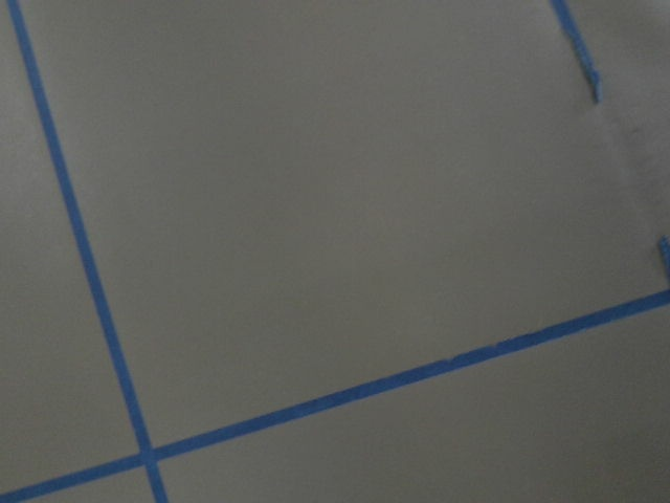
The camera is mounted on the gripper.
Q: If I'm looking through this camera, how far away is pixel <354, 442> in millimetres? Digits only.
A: 353
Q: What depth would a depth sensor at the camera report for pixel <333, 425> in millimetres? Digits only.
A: 354
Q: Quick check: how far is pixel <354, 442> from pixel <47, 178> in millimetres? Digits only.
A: 307
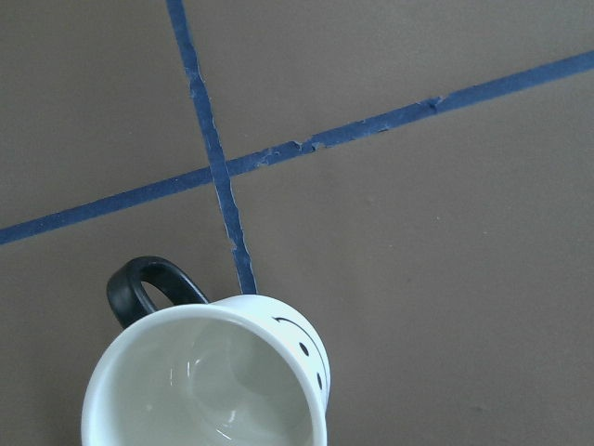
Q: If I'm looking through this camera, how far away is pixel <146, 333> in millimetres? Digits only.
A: 173
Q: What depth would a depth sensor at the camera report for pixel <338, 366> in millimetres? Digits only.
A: 246
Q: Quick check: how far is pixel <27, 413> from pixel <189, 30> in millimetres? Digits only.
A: 261
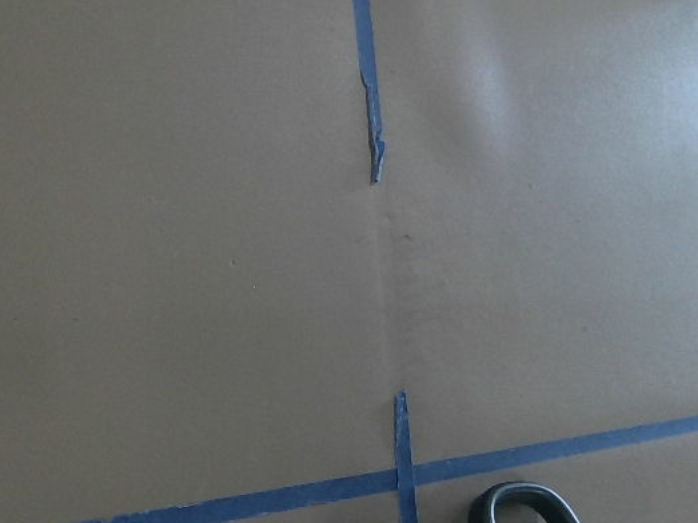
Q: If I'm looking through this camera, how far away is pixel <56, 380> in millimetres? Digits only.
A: 236
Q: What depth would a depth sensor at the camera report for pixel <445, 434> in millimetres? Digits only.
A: 313
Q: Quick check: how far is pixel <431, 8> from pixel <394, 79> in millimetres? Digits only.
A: 59
